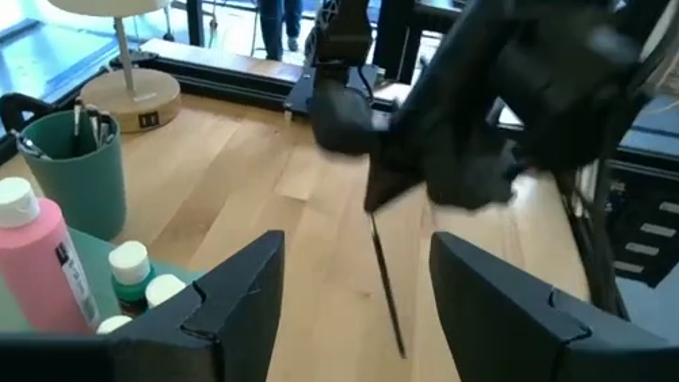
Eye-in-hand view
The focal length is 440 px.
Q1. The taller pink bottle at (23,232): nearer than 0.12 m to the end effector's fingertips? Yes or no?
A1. No.

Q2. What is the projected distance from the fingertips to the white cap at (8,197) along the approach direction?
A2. 16.0 cm.

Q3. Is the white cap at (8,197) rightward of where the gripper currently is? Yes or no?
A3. No.

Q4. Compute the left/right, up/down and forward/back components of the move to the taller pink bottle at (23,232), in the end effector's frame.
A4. Left: 20.5 cm, then down: 8.0 cm, then forward: 16.1 cm.

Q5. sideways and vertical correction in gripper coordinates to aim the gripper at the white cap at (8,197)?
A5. Left: 20.8 cm, then down: 5.4 cm.

